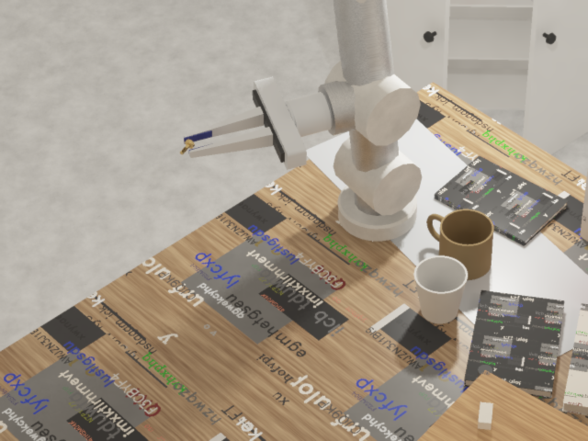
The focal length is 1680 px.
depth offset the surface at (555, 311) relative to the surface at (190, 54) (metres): -1.9
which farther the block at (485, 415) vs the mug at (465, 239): mug
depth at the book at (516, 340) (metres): 2.5
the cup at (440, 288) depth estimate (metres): 2.6
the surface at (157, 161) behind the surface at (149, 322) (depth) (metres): 1.6
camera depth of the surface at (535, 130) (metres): 4.1
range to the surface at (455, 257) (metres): 2.6
